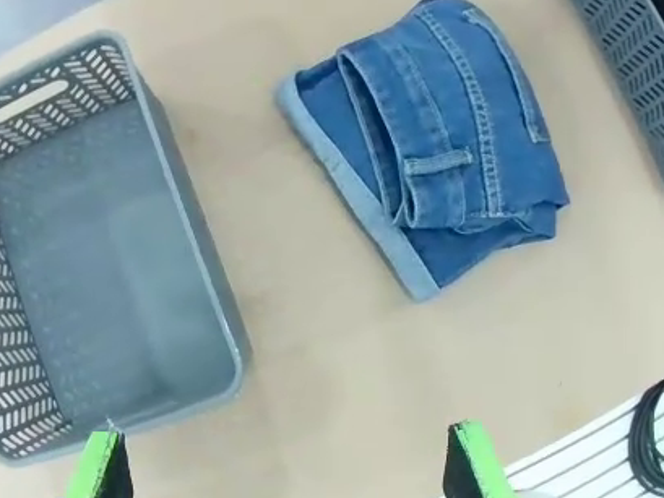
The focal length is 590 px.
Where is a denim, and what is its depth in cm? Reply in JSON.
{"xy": [421, 119], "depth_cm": 45.2}
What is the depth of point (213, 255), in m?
0.49
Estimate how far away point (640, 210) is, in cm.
50.0
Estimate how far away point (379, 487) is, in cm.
50.6
